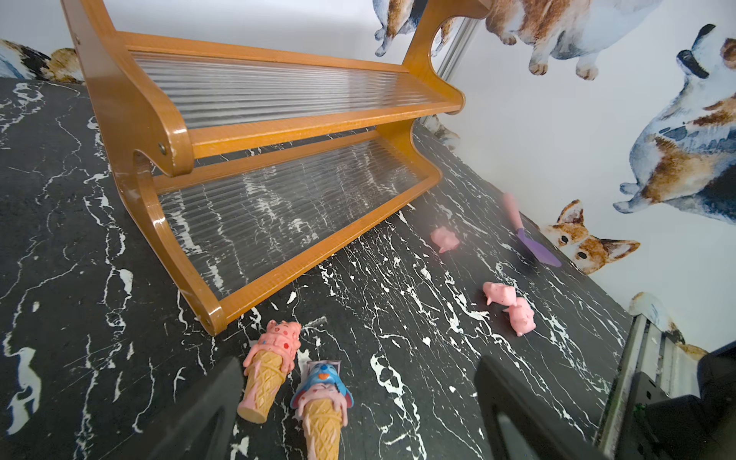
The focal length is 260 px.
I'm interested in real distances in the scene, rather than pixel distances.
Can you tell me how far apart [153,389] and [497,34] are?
928mm

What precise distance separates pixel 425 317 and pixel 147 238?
324mm

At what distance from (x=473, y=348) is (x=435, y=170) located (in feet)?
1.108

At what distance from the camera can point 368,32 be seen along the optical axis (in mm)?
589

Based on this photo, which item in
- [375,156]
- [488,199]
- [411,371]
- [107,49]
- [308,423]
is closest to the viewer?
[107,49]

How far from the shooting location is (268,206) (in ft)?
1.151

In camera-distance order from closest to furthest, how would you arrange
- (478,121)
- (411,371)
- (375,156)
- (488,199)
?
(411,371) < (375,156) < (488,199) < (478,121)

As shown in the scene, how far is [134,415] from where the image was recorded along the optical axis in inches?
7.10

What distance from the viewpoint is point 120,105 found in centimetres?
16.4

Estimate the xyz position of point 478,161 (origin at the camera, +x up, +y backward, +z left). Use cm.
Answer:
(17.7, -76.9, -35.4)

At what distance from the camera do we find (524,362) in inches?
13.63

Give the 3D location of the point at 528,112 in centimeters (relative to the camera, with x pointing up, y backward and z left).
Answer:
(26.9, -65.7, -43.1)

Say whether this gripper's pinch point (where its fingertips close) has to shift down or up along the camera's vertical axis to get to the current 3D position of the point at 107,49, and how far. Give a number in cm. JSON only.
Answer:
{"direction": "up", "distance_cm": 14.5}

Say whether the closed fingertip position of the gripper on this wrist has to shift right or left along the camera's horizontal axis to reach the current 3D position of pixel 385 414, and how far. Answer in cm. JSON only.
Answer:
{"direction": "right", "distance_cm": 2.4}

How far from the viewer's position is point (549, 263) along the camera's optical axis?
502 mm

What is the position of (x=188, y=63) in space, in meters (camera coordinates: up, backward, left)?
(0.126, -0.214, 0.142)

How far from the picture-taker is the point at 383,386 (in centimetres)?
25.8

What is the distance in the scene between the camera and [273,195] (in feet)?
1.210

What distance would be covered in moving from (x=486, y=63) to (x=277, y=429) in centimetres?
87.4

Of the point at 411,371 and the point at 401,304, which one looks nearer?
the point at 411,371

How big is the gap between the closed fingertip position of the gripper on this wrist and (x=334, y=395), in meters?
0.136

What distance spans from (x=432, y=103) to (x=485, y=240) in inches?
10.66

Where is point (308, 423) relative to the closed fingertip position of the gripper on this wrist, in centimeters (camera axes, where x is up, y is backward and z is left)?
(-8.9, -9.7, 3.9)

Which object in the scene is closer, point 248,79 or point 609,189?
point 248,79

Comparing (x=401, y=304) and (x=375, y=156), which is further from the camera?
(x=375, y=156)

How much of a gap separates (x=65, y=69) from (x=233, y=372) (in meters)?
0.550

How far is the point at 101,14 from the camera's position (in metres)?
0.155
